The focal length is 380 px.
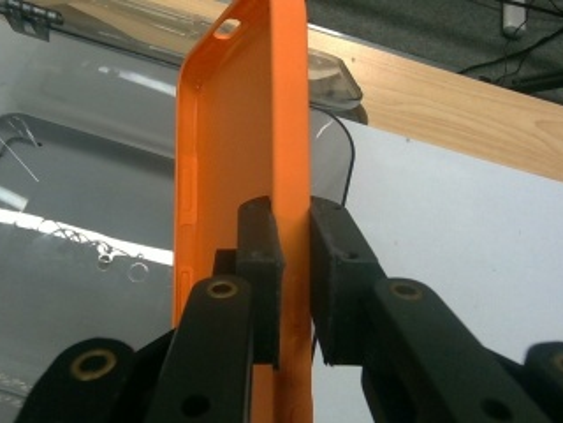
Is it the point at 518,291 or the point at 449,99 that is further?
the point at 449,99

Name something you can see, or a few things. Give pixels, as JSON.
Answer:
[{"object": "orange phone case", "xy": [247, 133]}]

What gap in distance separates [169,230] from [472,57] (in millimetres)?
1335

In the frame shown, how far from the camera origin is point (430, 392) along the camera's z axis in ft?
0.166

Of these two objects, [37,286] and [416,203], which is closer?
[37,286]

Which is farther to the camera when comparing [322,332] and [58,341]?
[58,341]

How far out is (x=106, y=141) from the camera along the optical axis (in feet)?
0.850

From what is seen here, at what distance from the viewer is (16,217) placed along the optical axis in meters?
0.231

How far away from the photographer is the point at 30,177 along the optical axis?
9.49 inches

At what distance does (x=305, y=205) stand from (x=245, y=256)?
26 mm

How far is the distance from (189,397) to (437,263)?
0.858 ft

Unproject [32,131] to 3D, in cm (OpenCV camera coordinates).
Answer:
(-17.2, -5.5, 25.1)

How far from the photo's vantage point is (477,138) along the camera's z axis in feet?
1.143

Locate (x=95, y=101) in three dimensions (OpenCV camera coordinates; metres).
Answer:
(-0.135, -0.080, 0.267)

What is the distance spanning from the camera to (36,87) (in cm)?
26.2

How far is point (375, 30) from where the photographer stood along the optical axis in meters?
1.234

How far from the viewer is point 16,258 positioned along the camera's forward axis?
0.223 metres

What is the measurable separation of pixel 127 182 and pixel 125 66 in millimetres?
96
